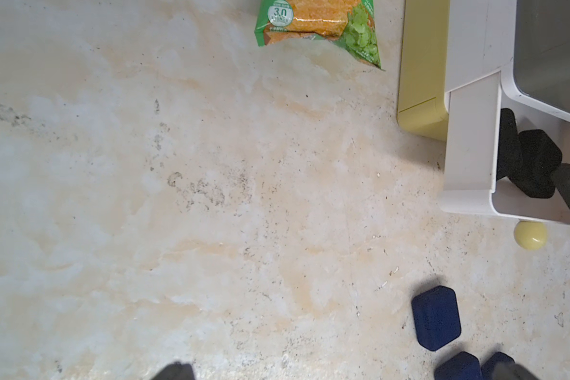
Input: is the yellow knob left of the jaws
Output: No
